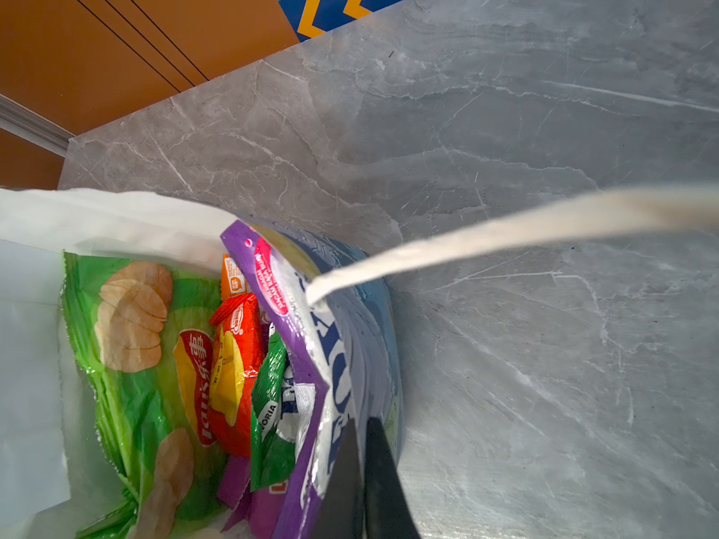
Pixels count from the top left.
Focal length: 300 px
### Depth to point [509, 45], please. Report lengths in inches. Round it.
about 14 in

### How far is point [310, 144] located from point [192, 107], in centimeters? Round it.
about 28 cm

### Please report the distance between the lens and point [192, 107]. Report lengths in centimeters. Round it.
about 55 cm

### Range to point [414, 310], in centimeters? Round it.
about 33 cm

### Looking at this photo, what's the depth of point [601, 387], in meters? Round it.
about 0.26 m

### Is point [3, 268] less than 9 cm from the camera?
no

